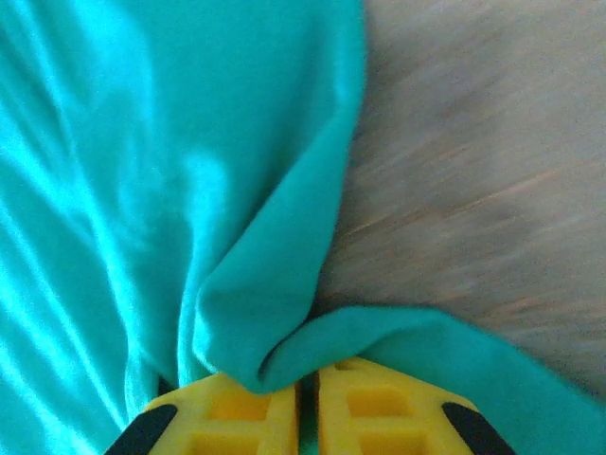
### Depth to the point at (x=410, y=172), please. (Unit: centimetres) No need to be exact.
Somewhere near 7 centimeters.

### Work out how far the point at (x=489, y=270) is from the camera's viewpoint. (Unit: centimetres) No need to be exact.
That's 7 centimeters.

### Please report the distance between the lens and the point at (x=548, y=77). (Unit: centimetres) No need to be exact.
Approximately 6 centimeters.

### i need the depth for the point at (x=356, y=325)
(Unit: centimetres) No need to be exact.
About 8 centimeters from the camera.

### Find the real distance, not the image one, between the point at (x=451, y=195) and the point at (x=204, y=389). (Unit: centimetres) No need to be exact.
Roughly 6 centimeters.

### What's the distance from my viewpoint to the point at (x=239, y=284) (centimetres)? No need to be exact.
I'd estimate 8 centimeters.

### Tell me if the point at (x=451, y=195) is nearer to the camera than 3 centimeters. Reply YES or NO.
NO

